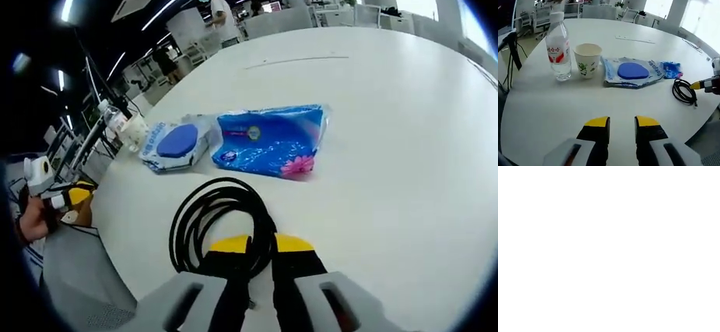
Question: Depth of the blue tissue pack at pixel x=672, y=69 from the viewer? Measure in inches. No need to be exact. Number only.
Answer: 14

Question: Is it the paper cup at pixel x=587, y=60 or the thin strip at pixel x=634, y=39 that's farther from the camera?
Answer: thin strip

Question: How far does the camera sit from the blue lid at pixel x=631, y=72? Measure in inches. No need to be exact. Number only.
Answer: 12

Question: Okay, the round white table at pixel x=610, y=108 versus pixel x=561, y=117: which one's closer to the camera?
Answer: pixel x=561, y=117

